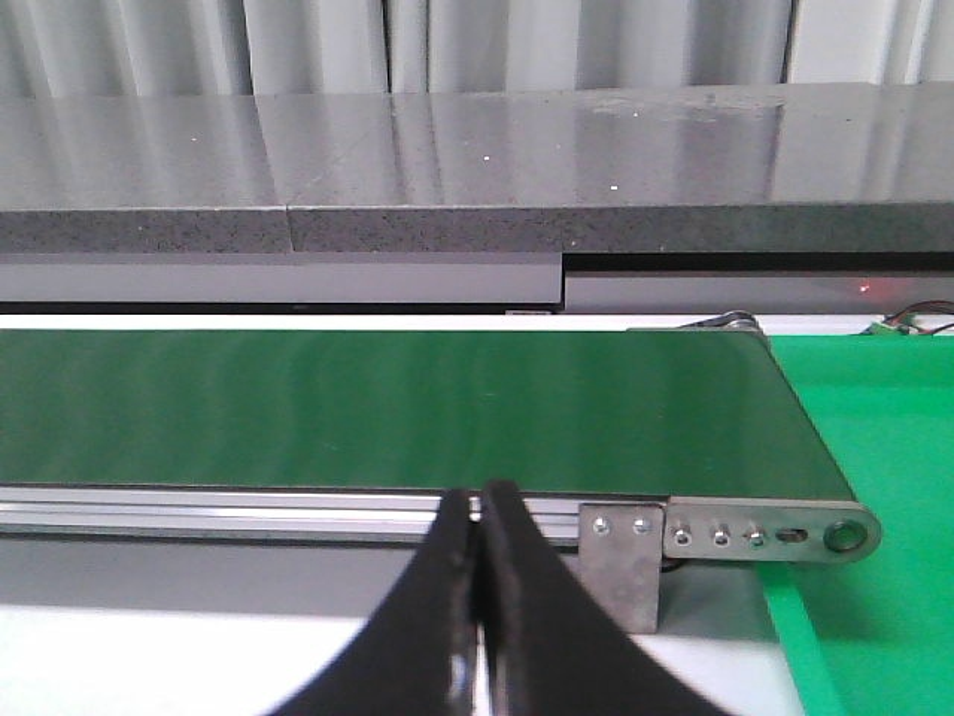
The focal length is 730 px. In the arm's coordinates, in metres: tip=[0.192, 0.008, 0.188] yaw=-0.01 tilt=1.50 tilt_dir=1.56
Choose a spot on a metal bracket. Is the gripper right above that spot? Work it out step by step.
Metal bracket: at (620, 536)
Spot straight below the gripper: below the picture
Gap right in the picture ≈ 0.054 m
Gap up in the picture ≈ 0.146 m
Picture right, in the arm's axes = (cos(yaw), sin(yaw)) = (cos(-0.01), sin(-0.01)) = (1.000, -0.010)
Picture up, in the arm's axes = (-sin(yaw), cos(yaw)) = (0.010, 1.000)
Move = gap right × picture right + gap up × picture up = 0.054 × (1.000, -0.010) + 0.146 × (0.010, 1.000) = (0.055, 0.145) m
New position = tip + move = (0.192, 0.008) + (0.055, 0.145) = (0.247, 0.153) m
Distance to move = √(0.055² + 0.145²) = 0.155 m
Lined up (within 0.02 m)? 0.155 ≥ 0.02, so no
